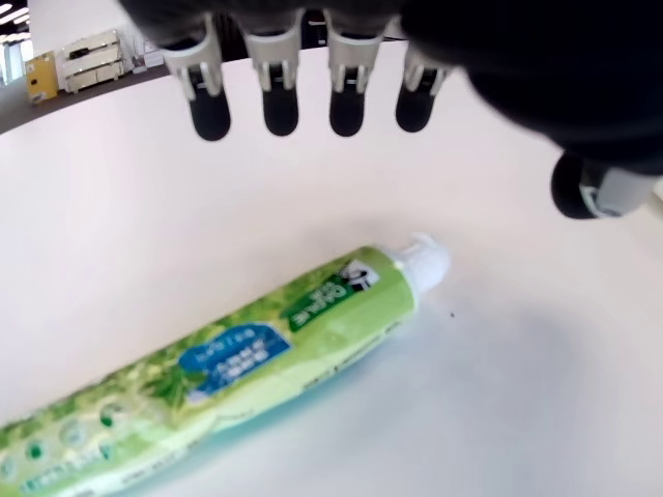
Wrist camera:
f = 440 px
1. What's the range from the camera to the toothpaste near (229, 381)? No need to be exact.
10 cm
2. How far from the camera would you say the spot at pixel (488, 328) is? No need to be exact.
13 cm
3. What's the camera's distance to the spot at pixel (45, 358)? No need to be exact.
12 cm
